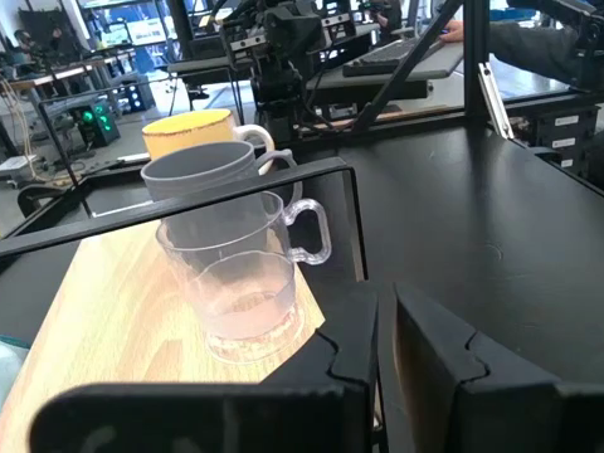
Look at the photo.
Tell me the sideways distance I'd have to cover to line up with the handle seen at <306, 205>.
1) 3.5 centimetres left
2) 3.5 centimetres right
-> 1
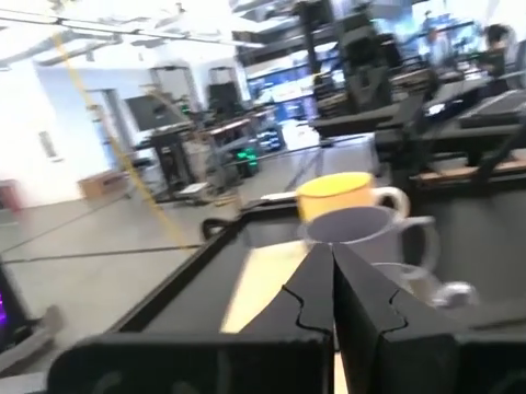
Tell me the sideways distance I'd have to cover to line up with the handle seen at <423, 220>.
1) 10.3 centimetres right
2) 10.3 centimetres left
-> 1
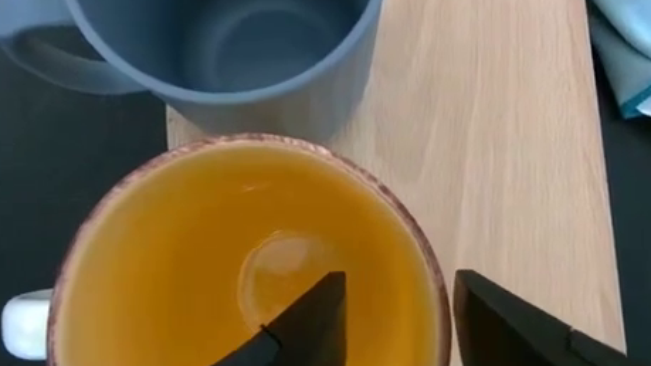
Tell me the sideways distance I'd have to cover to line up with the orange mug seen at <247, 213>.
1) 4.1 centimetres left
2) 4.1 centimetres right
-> 1
